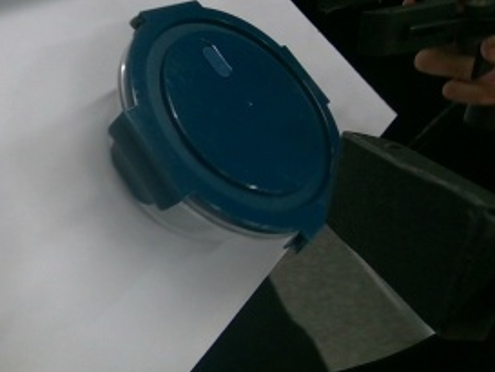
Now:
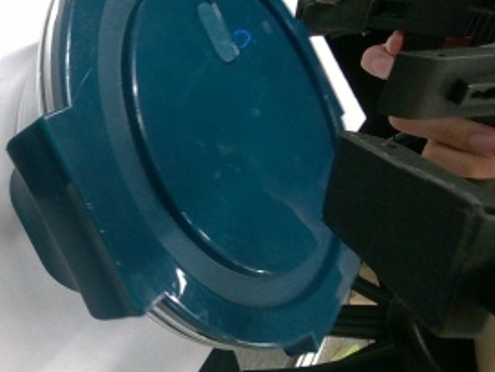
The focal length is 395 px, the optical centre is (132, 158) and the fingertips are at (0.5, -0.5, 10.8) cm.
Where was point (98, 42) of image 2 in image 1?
[146, 77]
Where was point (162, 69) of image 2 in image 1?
[184, 87]
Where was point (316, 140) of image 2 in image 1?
[302, 114]
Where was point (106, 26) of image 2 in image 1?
[149, 69]
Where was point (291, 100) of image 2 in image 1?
[276, 95]
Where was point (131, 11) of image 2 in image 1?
[162, 59]
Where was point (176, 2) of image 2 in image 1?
[188, 50]
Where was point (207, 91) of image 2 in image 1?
[213, 95]
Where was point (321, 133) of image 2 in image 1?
[306, 108]
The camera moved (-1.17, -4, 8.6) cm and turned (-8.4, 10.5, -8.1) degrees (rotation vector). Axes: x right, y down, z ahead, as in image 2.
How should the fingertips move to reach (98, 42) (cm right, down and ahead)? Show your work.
Same point in image 1: (146, 77)
Lens distortion: small
Without the rotation = (146, 77) rotated by (8.4, -10.5, 8.1) degrees = (89, 11)
Disparity in y = 11 - 42 = -31 px
Pixels from centre = 11 - 158 = -147 px
Depth = (focal length * move down - pixels from centre * move ahead) / disparity = (395 * (-4) - (-147) * 8.6) / (-31) = (-1580 - (-1264.2)) / (-31) = -315.8 / (-31) = 10.2 cm
Right of the camera = (x - centre x) * depth / focal length = (98 - 132) * 10.2 / 395 = -0.9 cm
Down from the camera = (y - centre y) * depth / focal length = (42 - 158) * 10.2 / 395 = -3.0 cm
From the fingertips = (right, down, depth) - fingertips = (-0.9, -3.0, 10.2) - (0.5, -0.5, 10.8) = (-1.4, -2.5, -0.6) cm
Would closing now pinch that exact spot? no
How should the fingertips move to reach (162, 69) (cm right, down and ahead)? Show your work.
Same point in image 1: (184, 87)
Lens distortion: small
Without the rotation = (184, 87) rotated by (8.4, -10.5, 8.1) degrees = (126, 29)
Disparity in y = 29 - 69 = -40 px
Pixels from centre = 29 - 158 = -129 px
Depth = (focal length * move down - pixels from centre * move ahead) / disparity = (395 * (-4) - (-129) * 8.6) / (-40) = (-1580 - (-1109.4)) / (-40) = -470.6 / (-40) = 11.8 cm
Right of the camera = (x - centre x) * depth / focal length = (162 - 132) * 11.8 / 395 = 0.9 cm
Down from the camera = (y - centre y) * depth / focal length = (69 - 158) * 11.8 / 395 = -2.7 cm
From the fingertips = (right, down, depth) - fingertips = (0.9, -2.7, 11.8) - (0.5, -0.5, 10.8) = (0.4, -2.2, 1.0) cm
Would closing now pinch that exact spot? no
